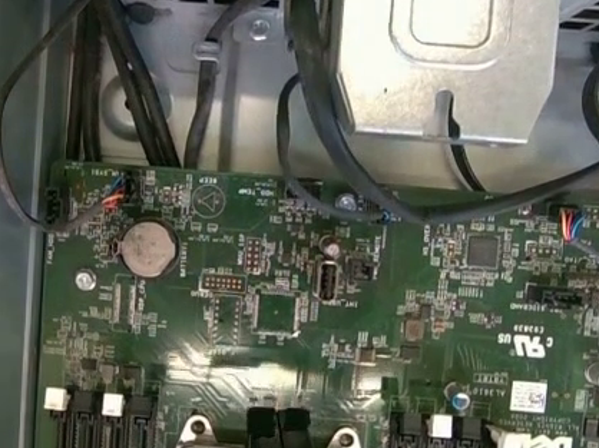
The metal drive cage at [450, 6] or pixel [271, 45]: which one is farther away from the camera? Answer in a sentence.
When the metal drive cage at [450, 6] and pixel [271, 45] are compared by camera distance, the farther is pixel [271, 45].
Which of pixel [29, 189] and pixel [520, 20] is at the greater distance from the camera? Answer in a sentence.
Comparing pixel [520, 20] and pixel [29, 189], the more distant object is pixel [29, 189].
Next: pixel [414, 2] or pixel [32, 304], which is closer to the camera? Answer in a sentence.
Between pixel [32, 304] and pixel [414, 2], the nearer to the camera turns out to be pixel [414, 2].
